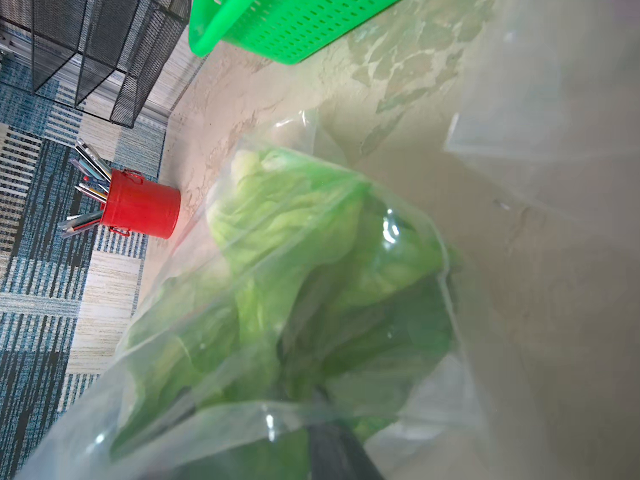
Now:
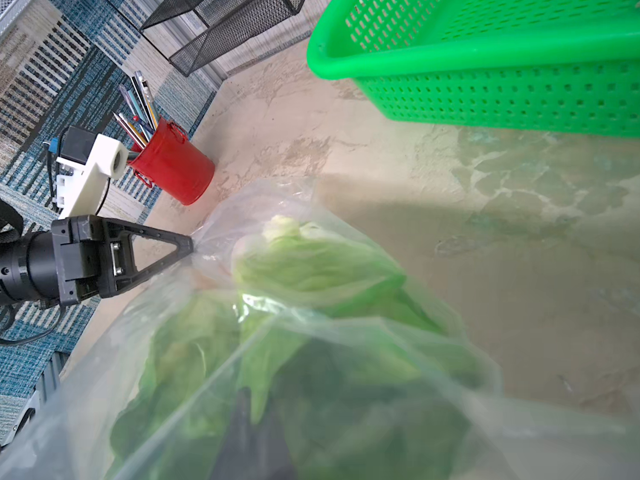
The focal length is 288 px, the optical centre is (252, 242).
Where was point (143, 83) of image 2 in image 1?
[84, 146]
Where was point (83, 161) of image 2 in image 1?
moved
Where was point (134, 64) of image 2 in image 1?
[86, 139]
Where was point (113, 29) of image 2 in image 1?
[56, 118]
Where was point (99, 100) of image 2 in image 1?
[65, 183]
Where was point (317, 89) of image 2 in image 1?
[235, 78]
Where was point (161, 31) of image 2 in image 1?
[96, 100]
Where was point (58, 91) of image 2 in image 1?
[27, 191]
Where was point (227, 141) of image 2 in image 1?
[183, 165]
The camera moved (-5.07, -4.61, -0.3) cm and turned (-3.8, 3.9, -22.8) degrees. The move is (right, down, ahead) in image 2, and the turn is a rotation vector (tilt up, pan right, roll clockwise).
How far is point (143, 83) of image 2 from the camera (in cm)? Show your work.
In image 1: (84, 146)
Lens distortion: small, but non-square pixels can throw off triangulation
Estimated depth ~ 44.8 cm
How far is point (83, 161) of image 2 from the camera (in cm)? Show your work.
In image 1: it moved, so can't triangulate
Estimated depth ~ 26.3 cm
